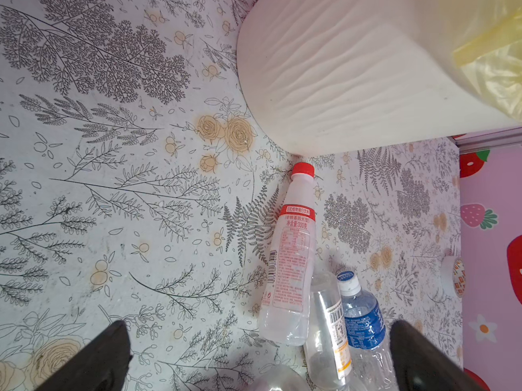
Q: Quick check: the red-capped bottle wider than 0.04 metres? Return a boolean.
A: True
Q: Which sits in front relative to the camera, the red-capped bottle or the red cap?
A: The red-capped bottle
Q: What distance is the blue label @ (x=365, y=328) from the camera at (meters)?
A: Approximately 0.363 metres
